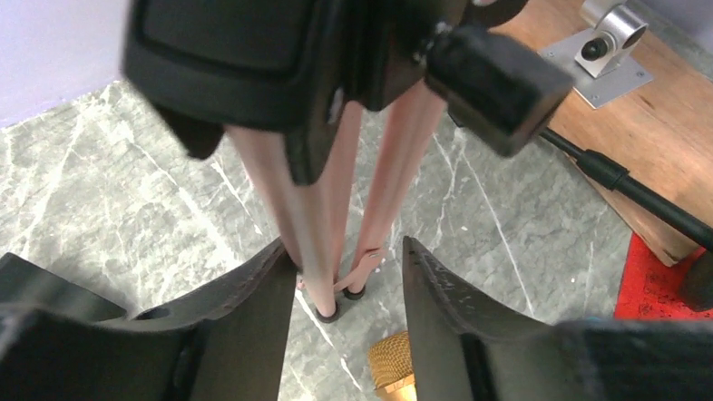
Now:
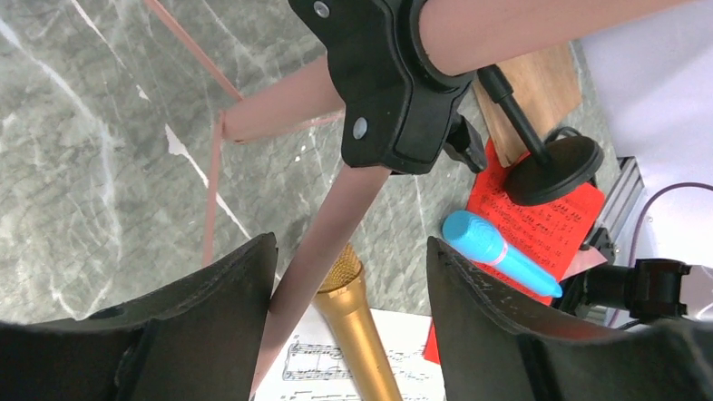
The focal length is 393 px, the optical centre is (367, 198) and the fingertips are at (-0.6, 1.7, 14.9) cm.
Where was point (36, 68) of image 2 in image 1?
[201, 222]
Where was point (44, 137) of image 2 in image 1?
[197, 263]
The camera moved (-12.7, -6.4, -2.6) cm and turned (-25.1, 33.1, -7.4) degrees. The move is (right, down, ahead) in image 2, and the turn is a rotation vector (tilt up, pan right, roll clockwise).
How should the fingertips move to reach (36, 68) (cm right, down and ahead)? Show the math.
Same point in image 1: (201, 222)
Lens distortion: small
With the camera's turn undone = (201, 222) rotated by (25.1, -33.1, 7.4) degrees = (-267, -79)
Shift in x = -267 - 36 = -303 px
Pixels from centre = -267 - 367 = -634 px
Depth = (focal length * move right - pixels from centre * move ahead) / shift = (393 * (-12.7) - (-634) * (-2.6)) / (-303) = (-4991.1 - 1648.4) / (-303) = -6639.5 / (-303) = 21.9 cm
Right of the camera ≈ -18.7 cm
Down from the camera ≈ -7.3 cm
From the fingertips = (right, down, depth) - fingertips = (-18.7, -7.3, 21.9) - (-0.6, 1.7, 14.9) = (-18.1, -9.0, 7.0) cm
Between the fingers? no
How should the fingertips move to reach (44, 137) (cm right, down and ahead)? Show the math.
Same point in image 1: (197, 263)
Lens distortion: small
With the camera's turn undone = (197, 263) rotated by (25.1, -33.1, 7.4) degrees = (-254, 1)
Shift in x = -254 - 44 = -298 px
Pixels from centre = -254 - 367 = -621 px
Depth = (focal length * move right - pixels from centre * move ahead) / shift = (393 * (-12.7) - (-621) * (-2.6)) / (-298) = (-4991.1 - 1614.6) / (-298) = -6605.7 / (-298) = 22.2 cm
Right of the camera ≈ -18.5 cm
Down from the camera ≈ -3.5 cm
From the fingertips = (right, down, depth) - fingertips = (-18.5, -3.5, 22.2) - (-0.6, 1.7, 14.9) = (-17.9, -5.2, 7.3) cm
Between the fingers? no
